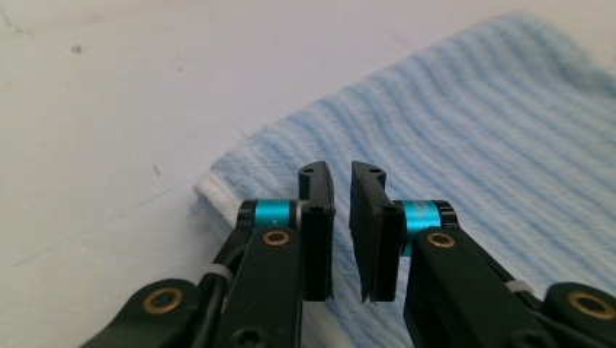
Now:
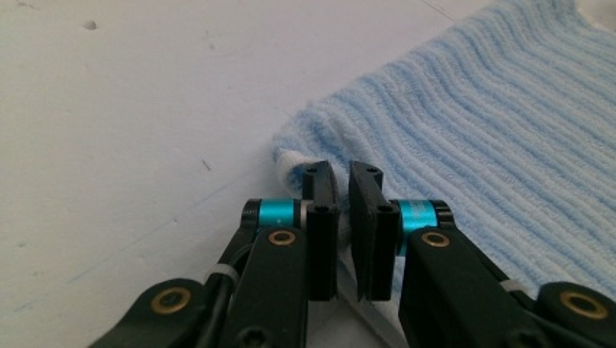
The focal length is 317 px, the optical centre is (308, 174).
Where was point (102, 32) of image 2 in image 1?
[85, 55]
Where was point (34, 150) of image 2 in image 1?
[7, 152]
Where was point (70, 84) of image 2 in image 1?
[49, 99]
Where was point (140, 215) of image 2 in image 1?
[90, 211]
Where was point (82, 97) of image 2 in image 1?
[57, 110]
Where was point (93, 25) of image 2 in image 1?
[78, 49]
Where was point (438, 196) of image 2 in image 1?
hidden
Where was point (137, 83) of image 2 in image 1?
[108, 99]
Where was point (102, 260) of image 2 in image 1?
[49, 247]
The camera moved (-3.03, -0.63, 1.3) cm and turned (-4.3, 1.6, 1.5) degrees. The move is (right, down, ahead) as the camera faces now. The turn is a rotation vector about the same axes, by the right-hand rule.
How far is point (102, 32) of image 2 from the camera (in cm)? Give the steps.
Same point in image 1: (85, 55)
Lens distortion: small
Without the rotation = (85, 55) rotated by (4.3, -1.6, -1.5) degrees = (61, 31)
Disparity in x = 61 − 102 = -41 px
Pixels from centre = 61 − 308 = -247 px
Depth = (focal length × move right − pixels from centre × move ahead) / disparity = (317 × (-3.03) − (-247) × 1.3) / (-41) = (-960.51 − (-321.1)) / (-41) = -639.41 / (-41) = 15.6 cm
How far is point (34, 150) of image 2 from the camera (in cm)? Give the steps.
Same point in image 1: (7, 152)
Lens distortion: small
Without the rotation = (7, 152) rotated by (4.3, -1.6, -1.5) degrees = (-13, 135)
Disparity in x = -13 − 34 = -47 px
Pixels from centre = -13 − 308 = -321 px
Depth = (focal length × move right − pixels from centre × move ahead) / disparity = (317 × (-3.03) − (-321) × 1.3) / (-47) = (-960.51 − (-417.3)) / (-47) = -543.21 / (-47) = 11.6 cm
